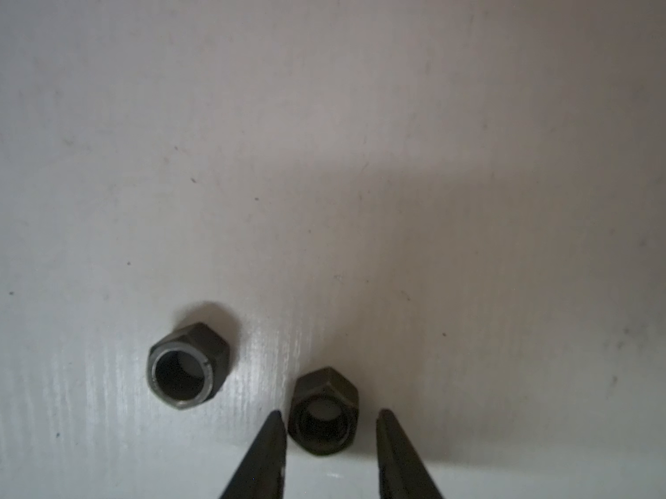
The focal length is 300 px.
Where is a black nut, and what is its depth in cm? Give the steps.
Pixel: (325, 398)
Opposite edges: (291, 405), (358, 417)
Size in pixels = sqrt((358 - 291)^2 + (417 - 405)^2) = 68 px
Real size ≈ 2.1 cm
Depth = focal length * real size / size in pixels = 300 * 2.1 / 68 = 9.3 cm
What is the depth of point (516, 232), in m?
0.09
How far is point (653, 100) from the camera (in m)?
0.09
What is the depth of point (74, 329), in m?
0.10
